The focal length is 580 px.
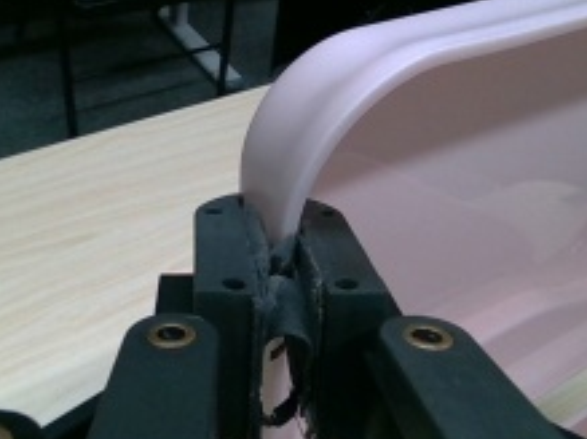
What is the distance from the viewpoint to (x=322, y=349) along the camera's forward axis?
0.08 m

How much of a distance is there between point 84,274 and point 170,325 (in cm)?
34.8

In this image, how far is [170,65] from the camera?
5.816ft

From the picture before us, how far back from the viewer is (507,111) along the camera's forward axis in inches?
7.13

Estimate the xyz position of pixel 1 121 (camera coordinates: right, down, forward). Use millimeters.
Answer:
(-775, -260, 1454)

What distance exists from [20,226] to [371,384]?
39.7cm

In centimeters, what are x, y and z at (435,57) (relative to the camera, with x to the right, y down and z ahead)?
(2.3, -2.7, 10.0)

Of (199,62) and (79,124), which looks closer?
(79,124)

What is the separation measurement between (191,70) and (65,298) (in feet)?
4.89

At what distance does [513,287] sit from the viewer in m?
0.24

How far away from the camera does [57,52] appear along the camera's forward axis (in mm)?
1730

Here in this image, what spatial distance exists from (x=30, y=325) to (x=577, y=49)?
32.8 centimetres

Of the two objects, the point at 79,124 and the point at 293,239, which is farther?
the point at 79,124

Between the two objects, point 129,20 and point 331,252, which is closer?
point 331,252

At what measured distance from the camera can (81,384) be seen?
336mm

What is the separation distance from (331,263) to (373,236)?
91mm

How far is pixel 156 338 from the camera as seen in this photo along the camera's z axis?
0.07m

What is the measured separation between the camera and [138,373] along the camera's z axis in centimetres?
6.3

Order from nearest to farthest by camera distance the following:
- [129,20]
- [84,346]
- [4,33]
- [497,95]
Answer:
[497,95]
[84,346]
[4,33]
[129,20]

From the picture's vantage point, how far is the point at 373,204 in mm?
170

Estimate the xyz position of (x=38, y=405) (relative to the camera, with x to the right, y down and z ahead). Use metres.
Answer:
(-0.148, 0.109, 0.322)

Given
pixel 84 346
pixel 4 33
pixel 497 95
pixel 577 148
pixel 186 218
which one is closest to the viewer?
pixel 497 95
